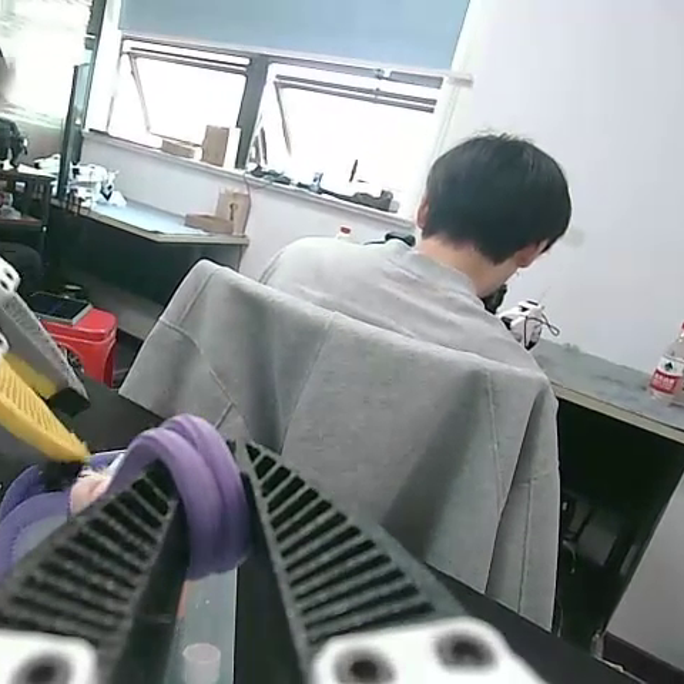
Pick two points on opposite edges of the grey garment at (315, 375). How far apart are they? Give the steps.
True size ≈ 57.7 cm
Opposite edges: (174, 298), (558, 507)
Size in the image = sqrt((558 - 174)^2 + (507 - 298)^2) = 437 px
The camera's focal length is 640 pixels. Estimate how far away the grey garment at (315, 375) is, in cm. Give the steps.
Distance from the camera = focal length * true size / size in the image = 640 * 57.7 / 437 = 84.5 cm
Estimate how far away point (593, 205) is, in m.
1.878
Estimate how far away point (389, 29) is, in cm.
219.4
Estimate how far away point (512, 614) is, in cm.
60.5
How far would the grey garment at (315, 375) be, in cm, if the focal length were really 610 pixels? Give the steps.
Distance from the camera = focal length * true size / size in the image = 610 * 57.7 / 437 = 80.5 cm
